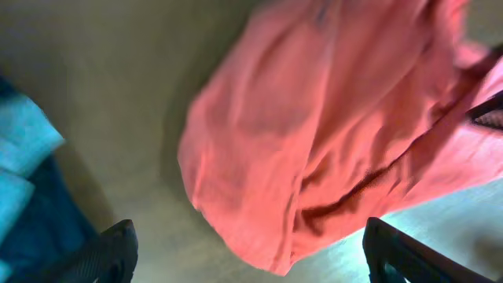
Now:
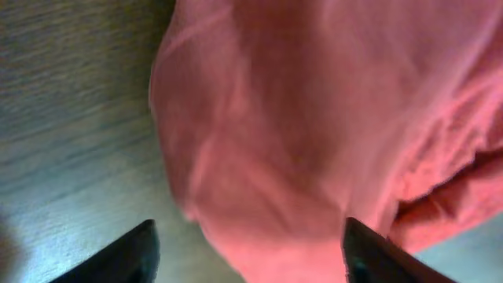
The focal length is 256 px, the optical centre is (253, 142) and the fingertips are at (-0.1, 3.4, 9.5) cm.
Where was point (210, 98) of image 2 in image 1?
[200, 154]
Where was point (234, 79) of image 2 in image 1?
[208, 146]
